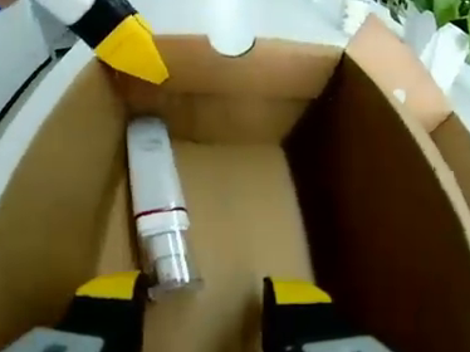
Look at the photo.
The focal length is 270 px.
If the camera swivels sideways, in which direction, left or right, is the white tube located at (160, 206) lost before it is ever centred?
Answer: right
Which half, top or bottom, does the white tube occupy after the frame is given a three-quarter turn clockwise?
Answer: bottom
